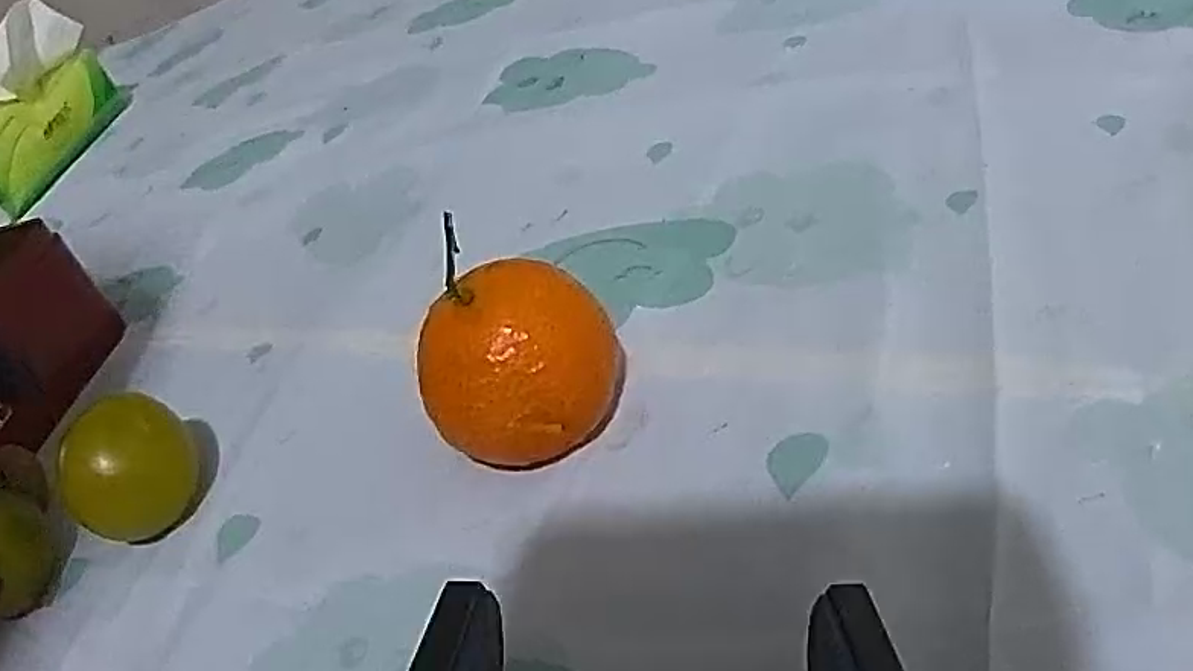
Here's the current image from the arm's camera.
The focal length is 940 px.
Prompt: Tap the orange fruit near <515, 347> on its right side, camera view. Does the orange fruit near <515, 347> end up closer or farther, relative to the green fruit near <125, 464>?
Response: closer

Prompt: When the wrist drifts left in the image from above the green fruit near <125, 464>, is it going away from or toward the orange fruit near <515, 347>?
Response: away from

